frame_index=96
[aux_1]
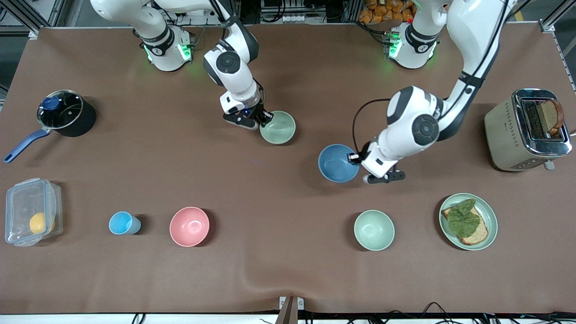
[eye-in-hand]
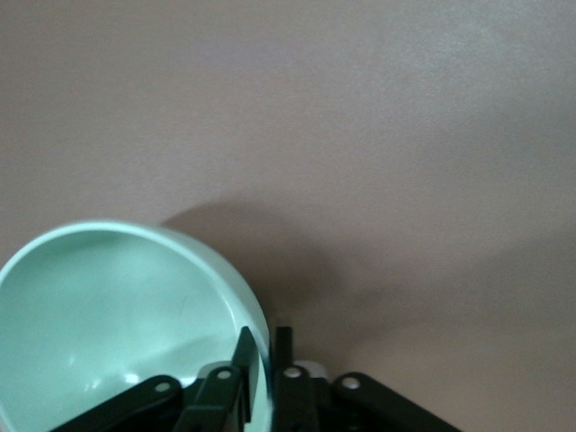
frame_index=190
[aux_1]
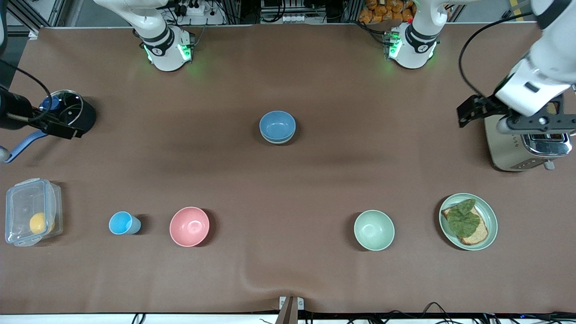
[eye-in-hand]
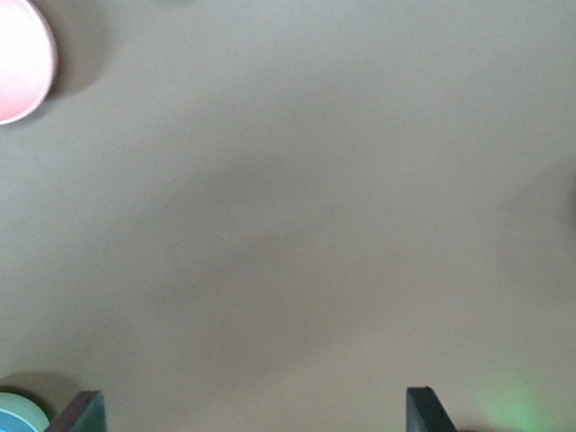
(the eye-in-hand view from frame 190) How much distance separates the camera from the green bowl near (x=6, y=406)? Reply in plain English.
That's 24.3 inches.

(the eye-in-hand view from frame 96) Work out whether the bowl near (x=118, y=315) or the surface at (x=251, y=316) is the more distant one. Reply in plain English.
The bowl near (x=118, y=315) is further away.

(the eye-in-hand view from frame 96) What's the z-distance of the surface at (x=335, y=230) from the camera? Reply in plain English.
Roughly 7.1 inches from the viewpoint.

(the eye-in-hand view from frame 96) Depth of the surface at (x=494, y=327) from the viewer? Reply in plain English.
About 6.9 inches.

